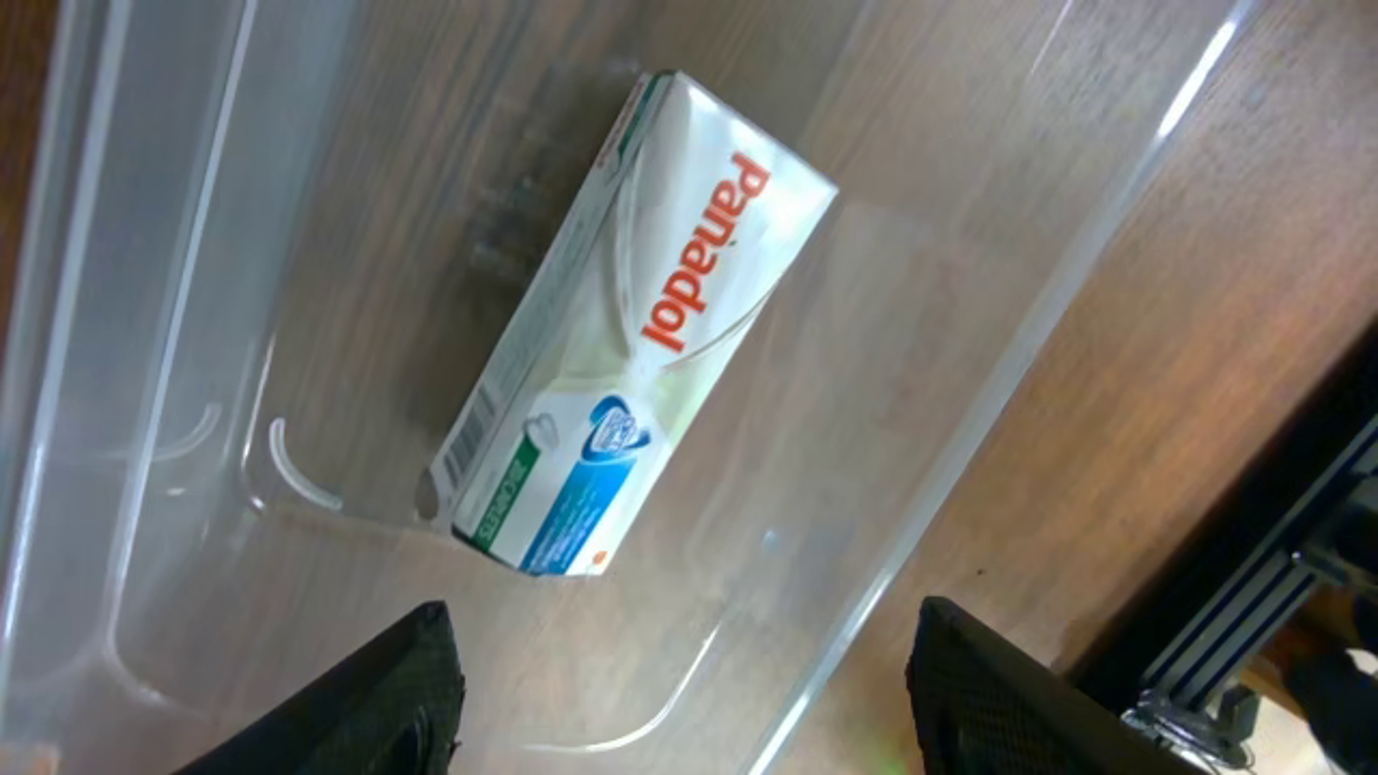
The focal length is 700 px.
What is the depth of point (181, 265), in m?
0.168
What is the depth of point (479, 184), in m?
0.177
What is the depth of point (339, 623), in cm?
22.0
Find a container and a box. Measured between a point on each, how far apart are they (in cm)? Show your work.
Container: pixel (317, 153), depth: about 16.5 cm
Box: pixel (700, 203), depth: about 15.7 cm
Gap across the image: about 9.2 cm
Depth gap = 16.5 - 15.7 = 0.8 cm
Distance = sqrt(gap across the image^2 + depth gap^2) = sqrt(9.2^2 + 0.8^2) = 9.2 cm
